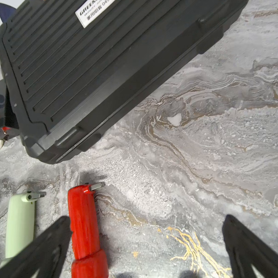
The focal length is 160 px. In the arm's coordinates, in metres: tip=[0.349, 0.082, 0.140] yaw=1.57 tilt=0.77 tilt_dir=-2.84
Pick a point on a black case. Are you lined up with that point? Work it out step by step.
Black case: pixel (88, 60)
Going straight down, the gripper lands at: (175, 200)
Offset right in the picture ≈ -0.099 m
Offset up in the picture ≈ 0.172 m
Picture right, in the arm's axes = (cos(yaw), sin(yaw)) = (cos(1.57), sin(1.57)) = (0.001, 1.000)
Picture up, in the arm's axes = (-sin(yaw), cos(yaw)) = (-1.000, 0.001)
Move = offset right × picture right + offset up × picture up = -0.099 × (0.001, 1.000) + 0.172 × (-1.000, 0.001) = (-0.172, -0.099) m
New position = tip + move = (0.349, 0.082) + (-0.172, -0.099) = (0.177, -0.017) m
Length of the move = √((-0.172)² + (-0.099)²) = 0.198 m
Lined up (within 0.02 m)? 0.198 ≥ 0.02, so no
